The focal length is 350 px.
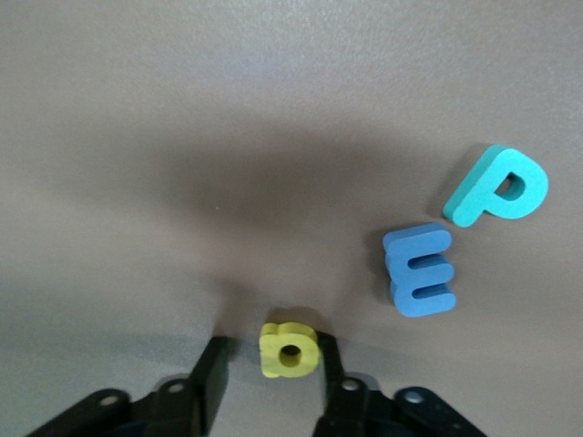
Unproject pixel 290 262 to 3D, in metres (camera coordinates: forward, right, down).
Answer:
(0.137, -0.002, 0.016)

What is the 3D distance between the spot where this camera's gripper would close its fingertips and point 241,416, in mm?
34

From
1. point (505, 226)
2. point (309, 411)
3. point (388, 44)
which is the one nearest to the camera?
point (388, 44)

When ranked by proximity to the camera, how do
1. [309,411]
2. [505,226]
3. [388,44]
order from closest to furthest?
[388,44]
[505,226]
[309,411]

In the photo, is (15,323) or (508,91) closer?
(508,91)

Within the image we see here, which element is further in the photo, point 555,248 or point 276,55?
point 555,248

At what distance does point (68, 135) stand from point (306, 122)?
0.264 feet

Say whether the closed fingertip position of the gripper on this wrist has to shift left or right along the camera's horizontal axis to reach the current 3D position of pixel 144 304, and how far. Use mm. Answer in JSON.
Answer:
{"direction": "left", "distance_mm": 51}

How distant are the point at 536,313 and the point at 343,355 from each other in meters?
0.083

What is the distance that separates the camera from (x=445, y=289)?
13.8 centimetres

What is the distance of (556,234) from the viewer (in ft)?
0.442

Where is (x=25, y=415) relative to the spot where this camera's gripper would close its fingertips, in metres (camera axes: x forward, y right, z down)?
(0.001, -0.116, 0.029)

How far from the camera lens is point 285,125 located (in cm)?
11.8

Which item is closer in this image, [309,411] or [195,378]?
[195,378]

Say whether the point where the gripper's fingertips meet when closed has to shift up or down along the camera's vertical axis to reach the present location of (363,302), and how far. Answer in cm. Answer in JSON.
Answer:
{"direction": "up", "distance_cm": 2.9}

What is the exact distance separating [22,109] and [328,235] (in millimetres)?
112

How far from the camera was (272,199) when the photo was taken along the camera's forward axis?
128 millimetres

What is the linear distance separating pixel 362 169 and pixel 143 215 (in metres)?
0.081

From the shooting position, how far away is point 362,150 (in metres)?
0.122

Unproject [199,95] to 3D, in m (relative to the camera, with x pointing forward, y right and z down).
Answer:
(0.114, -0.031, -0.041)

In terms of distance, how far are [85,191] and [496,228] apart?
153 mm

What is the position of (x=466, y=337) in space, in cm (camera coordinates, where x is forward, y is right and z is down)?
(15.2, 7.5, 5.0)

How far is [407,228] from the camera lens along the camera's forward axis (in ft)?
0.433

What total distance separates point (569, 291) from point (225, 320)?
14.3 cm

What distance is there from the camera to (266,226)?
131 mm

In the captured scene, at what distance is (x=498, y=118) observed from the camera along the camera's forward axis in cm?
11.9

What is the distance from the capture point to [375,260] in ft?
0.451
